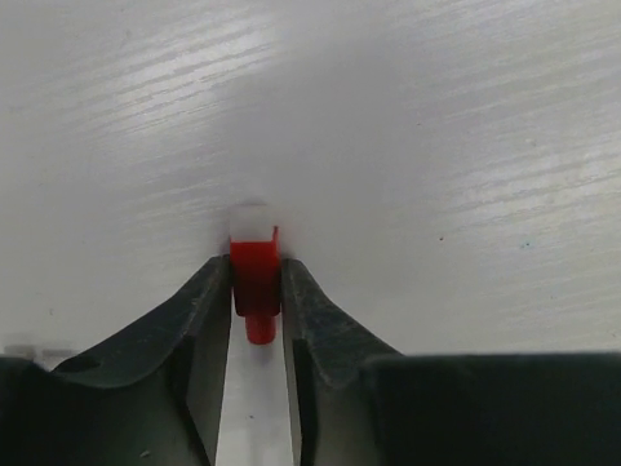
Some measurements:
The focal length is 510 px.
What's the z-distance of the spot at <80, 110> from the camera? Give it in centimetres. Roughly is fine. approx. 13 centimetres
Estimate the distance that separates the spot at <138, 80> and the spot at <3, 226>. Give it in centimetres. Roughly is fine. approx. 6 centimetres
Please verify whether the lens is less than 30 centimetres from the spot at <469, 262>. yep
